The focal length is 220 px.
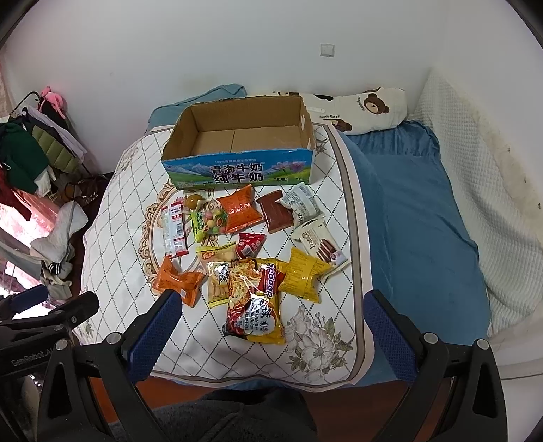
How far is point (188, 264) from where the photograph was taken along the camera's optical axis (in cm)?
44.9

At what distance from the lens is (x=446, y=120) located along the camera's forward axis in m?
0.829

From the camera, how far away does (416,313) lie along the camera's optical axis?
0.600 meters

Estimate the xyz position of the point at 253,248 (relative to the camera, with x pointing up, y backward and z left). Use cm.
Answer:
(-5.4, -42.8, 3.5)

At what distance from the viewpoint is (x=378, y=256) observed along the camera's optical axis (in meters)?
0.435

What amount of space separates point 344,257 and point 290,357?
22.2 centimetres

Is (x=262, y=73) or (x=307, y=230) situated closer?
(x=307, y=230)

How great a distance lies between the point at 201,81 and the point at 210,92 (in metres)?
0.099

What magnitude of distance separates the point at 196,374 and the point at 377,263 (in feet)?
1.567

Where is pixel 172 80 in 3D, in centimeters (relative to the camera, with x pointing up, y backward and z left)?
(90.7, -108.6, 63.7)

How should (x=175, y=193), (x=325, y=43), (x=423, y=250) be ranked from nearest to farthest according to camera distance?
1. (x=175, y=193)
2. (x=423, y=250)
3. (x=325, y=43)

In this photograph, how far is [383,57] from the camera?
87.9 centimetres

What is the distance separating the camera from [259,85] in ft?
3.827

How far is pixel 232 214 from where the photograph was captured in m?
0.451

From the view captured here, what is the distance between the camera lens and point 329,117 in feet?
3.577

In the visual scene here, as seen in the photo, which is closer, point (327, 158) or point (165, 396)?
point (327, 158)

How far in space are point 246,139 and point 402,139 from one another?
935 millimetres

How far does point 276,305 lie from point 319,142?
1.455ft

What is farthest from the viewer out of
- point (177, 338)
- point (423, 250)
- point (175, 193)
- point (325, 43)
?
point (325, 43)

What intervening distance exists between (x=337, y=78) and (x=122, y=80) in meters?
1.417

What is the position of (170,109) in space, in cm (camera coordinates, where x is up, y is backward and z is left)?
(74.9, -121.4, 67.1)

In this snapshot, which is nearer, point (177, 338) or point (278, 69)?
point (177, 338)

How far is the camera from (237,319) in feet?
1.191
